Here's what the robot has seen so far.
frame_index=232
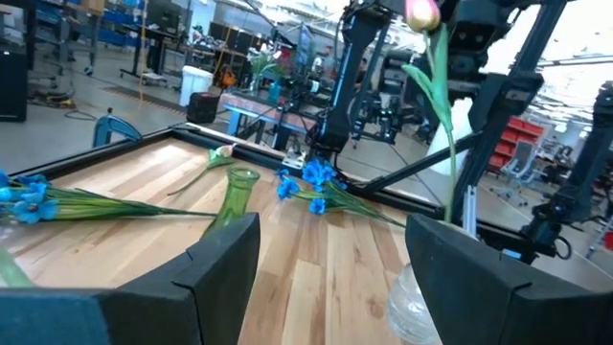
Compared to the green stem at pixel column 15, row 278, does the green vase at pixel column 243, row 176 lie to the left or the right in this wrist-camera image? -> right
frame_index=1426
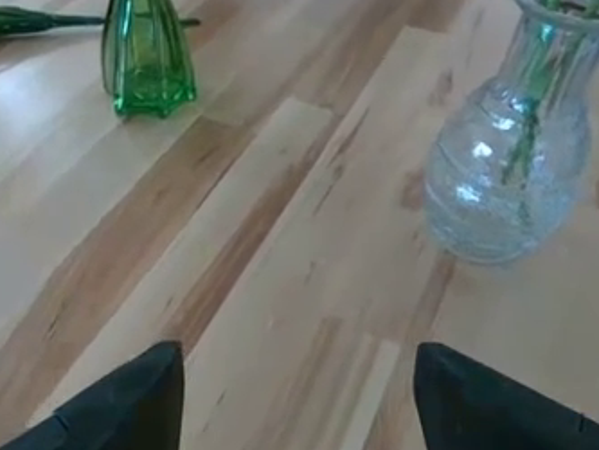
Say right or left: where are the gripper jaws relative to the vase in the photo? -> left
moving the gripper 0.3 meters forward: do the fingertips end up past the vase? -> Yes
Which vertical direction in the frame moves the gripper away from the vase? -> down
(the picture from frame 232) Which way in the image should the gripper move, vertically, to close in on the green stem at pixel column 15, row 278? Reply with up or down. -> down
